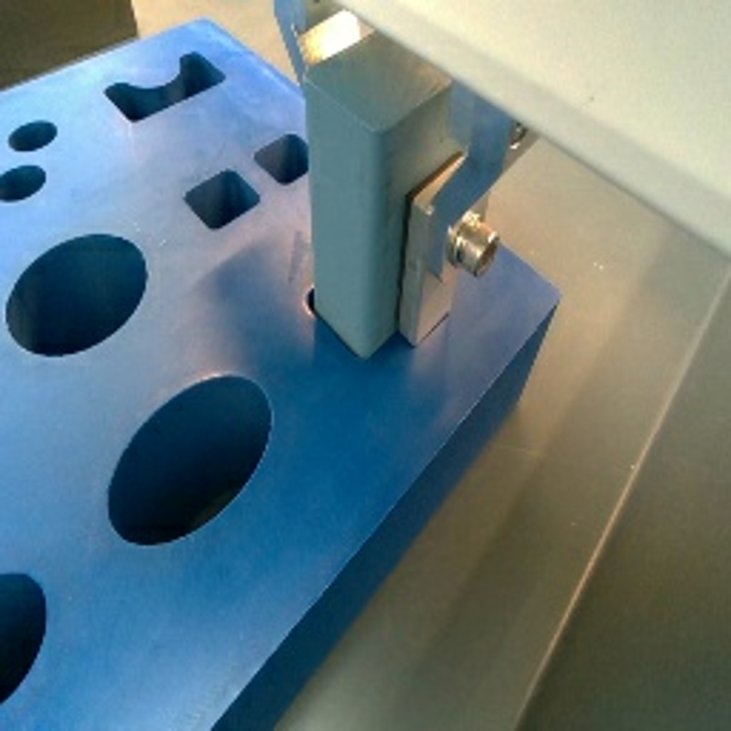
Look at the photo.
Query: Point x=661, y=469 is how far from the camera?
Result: approximately 17.0cm
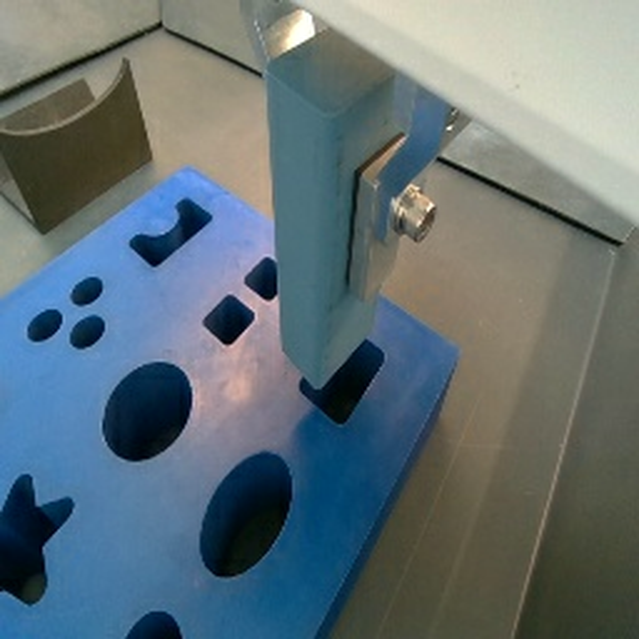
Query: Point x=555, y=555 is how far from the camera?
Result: approximately 19.4cm
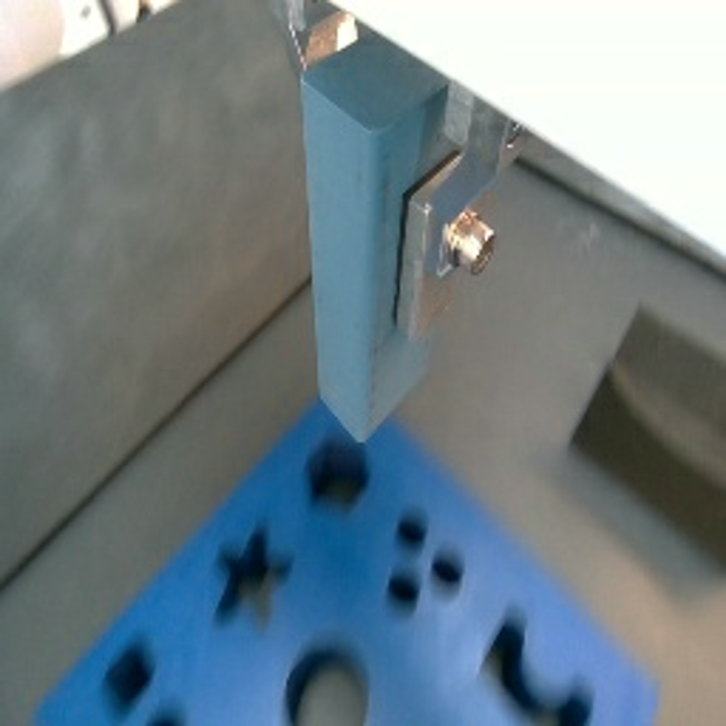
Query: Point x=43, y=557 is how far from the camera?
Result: approximately 31.6cm
